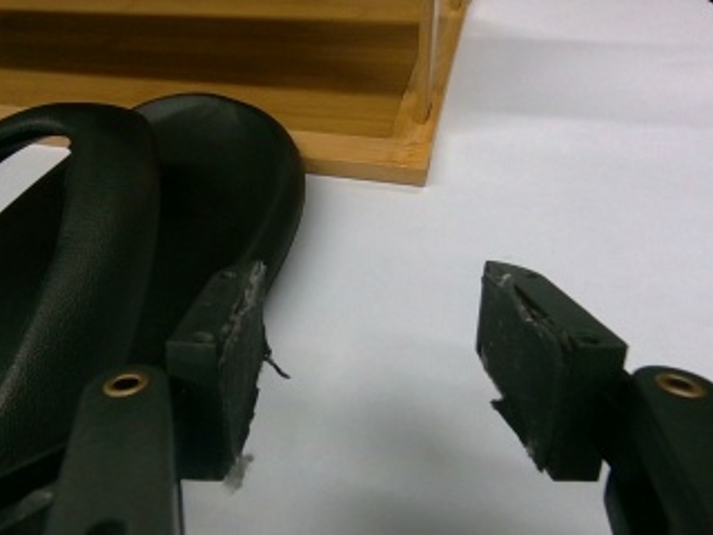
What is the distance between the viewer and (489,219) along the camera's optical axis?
201mm

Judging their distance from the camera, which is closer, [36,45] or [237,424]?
[237,424]

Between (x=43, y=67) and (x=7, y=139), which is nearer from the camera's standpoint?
(x=7, y=139)

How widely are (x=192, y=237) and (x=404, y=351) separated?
84 mm

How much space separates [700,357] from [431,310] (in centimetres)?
8.4

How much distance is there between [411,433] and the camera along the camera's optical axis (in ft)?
0.471

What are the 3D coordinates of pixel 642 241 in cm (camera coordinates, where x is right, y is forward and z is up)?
(10.9, 19.0, 1.0)

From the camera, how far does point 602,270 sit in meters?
0.181

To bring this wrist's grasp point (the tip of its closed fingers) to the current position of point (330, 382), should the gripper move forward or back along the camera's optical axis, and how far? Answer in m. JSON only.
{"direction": "forward", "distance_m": 0.043}

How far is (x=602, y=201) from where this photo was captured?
205mm

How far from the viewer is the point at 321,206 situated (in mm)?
211

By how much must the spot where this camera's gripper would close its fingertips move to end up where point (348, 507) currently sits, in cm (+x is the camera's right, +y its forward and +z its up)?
(-0.5, 1.8, -5.8)

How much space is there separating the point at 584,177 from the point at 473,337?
0.102m

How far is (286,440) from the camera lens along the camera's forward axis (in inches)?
5.64

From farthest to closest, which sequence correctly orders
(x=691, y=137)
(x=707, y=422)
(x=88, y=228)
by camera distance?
(x=691, y=137), (x=88, y=228), (x=707, y=422)

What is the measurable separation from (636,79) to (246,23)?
24.6 centimetres

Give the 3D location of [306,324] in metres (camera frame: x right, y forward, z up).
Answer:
(-0.018, 0.170, -0.020)

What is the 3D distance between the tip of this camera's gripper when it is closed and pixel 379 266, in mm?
75

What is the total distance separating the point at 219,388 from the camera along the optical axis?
0.230ft

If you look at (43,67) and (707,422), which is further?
(43,67)

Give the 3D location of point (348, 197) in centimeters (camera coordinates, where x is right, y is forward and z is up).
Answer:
(-0.4, 21.3, 3.1)

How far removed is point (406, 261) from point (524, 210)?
57 millimetres

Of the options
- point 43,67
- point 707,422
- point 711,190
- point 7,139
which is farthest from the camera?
point 43,67

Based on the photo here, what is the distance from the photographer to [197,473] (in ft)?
0.239

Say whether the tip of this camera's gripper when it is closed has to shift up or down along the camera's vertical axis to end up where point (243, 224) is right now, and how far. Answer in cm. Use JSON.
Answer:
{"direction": "up", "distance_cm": 2.2}

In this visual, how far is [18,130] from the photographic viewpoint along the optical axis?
0.143 m

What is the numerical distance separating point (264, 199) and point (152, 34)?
0.228m
